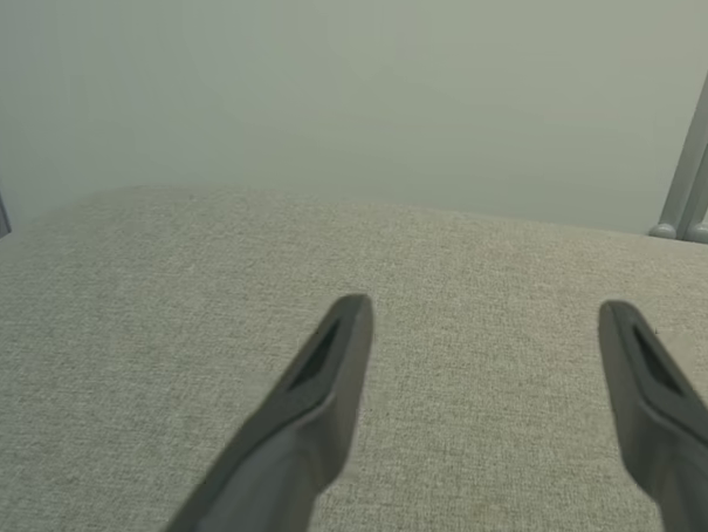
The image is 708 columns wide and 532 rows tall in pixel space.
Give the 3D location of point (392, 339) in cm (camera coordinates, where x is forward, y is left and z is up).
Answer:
(29.3, -2.0, -3.8)

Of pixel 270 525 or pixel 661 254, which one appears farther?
pixel 661 254

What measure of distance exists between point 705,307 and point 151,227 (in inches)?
13.77

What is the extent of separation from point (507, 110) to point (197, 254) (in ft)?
1.47

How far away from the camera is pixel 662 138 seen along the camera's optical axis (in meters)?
0.65

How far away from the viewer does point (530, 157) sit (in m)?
0.70

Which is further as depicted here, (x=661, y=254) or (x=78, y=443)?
(x=661, y=254)

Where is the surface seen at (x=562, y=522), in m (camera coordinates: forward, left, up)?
(0.204, -0.077, -0.097)

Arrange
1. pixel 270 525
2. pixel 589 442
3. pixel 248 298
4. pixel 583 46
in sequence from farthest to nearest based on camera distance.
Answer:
1. pixel 583 46
2. pixel 248 298
3. pixel 589 442
4. pixel 270 525

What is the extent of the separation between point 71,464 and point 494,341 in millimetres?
188

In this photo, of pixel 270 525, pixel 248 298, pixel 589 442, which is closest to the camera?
pixel 270 525

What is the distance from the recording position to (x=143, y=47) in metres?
0.73

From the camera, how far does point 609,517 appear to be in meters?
0.20

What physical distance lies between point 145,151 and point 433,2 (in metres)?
0.41

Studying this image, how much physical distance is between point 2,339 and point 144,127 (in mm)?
529

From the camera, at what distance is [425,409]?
25.2cm

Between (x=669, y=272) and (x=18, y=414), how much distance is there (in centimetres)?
36.5

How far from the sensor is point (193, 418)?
0.827 feet

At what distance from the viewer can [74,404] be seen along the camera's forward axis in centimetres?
26.1

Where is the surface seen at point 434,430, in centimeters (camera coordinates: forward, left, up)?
(24.2, -3.4, -7.1)

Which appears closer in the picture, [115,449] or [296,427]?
[296,427]

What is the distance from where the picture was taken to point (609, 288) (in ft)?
1.10

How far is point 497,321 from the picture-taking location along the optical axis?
1.003 feet
